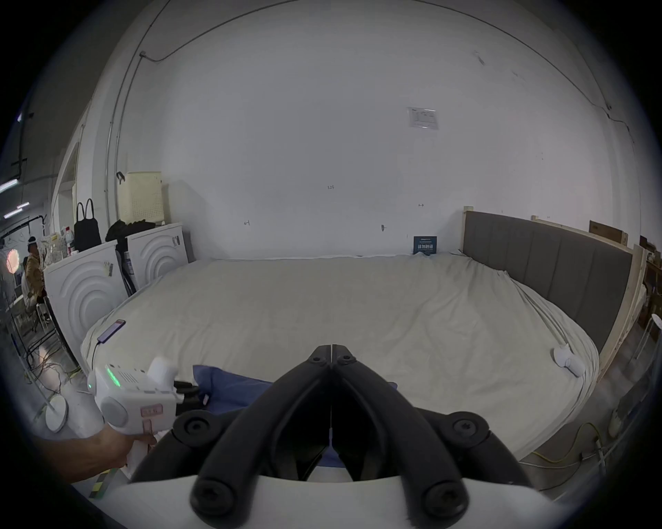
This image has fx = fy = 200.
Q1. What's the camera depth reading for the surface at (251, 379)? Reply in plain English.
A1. That's 36 cm.

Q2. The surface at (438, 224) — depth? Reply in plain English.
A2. Roughly 123 cm.

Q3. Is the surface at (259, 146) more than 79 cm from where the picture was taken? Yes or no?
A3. Yes.

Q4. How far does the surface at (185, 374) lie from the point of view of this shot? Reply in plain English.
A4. Maybe 35 cm.

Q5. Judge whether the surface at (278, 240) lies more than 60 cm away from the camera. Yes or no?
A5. Yes.

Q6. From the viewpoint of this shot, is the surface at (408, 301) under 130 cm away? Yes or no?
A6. Yes.

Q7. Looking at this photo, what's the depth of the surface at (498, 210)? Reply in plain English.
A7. Its depth is about 112 cm.

